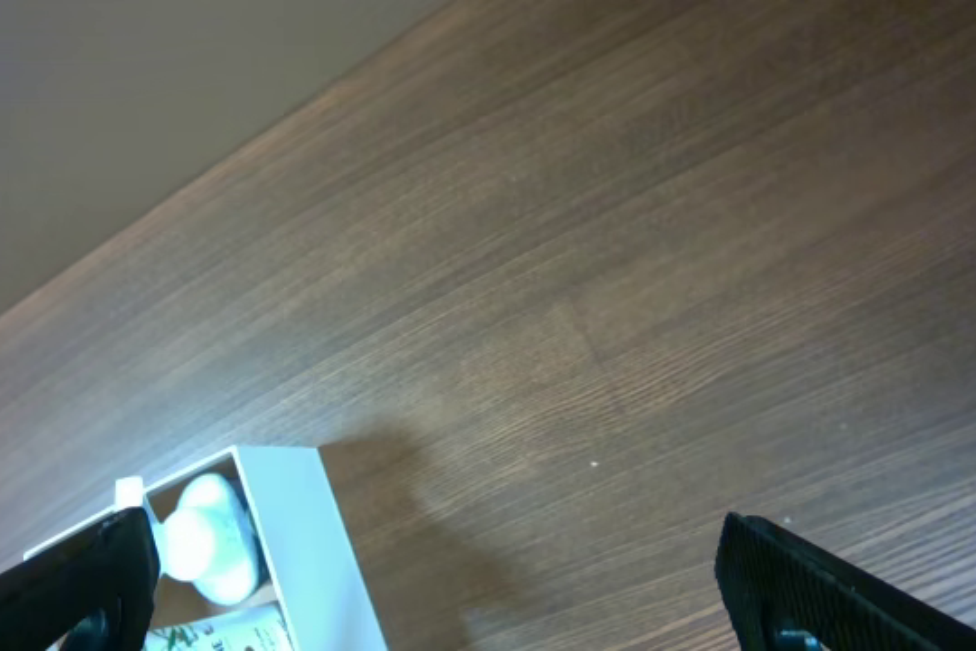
Q: Along the direction of approach, how far does the box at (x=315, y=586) lie ahead of the tips, in meters? Return JSON.
A: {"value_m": 0.194}
Q: How far left or right of the fingertips is the box, in meters? Return JSON. Count right as positive.
A: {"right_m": -0.088}
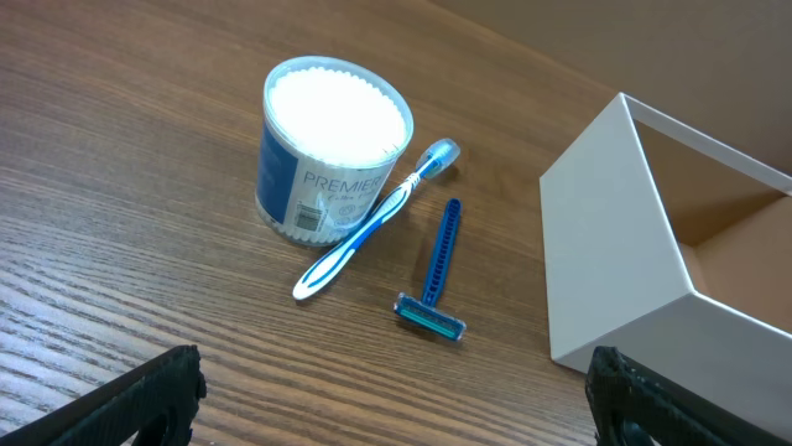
Q: Along the direction of approach, how far does the box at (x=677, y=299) lie ahead of the tips, in meters? Return JSON.
A: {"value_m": 0.086}
Q: How far left or right of the fingertips is the box, in meters? Return JSON. Count right as positive.
A: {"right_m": 0.136}
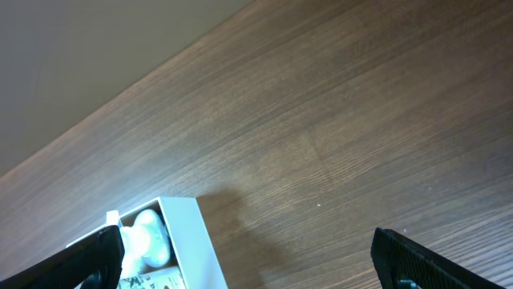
Q: Along the direction of approach, how far does the box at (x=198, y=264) lie ahead of the tips, in meters? Return JSON.
A: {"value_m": 0.193}
Q: How far left or right of the fingertips is the box, in meters? Return JSON. Count right as positive.
A: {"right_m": -0.081}
